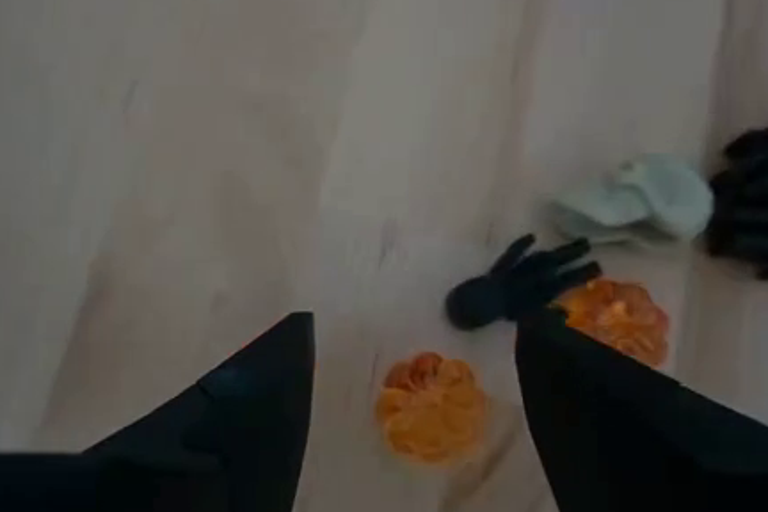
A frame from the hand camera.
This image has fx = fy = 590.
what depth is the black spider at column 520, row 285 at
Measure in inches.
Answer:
Approximately 5.0 inches.
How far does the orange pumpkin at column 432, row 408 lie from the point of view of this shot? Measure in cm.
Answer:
Roughly 12.2 centimetres from the viewpoint.
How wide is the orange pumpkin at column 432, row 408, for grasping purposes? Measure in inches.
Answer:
0.9 inches
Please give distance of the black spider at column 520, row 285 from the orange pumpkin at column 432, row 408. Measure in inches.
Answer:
roughly 1.3 inches
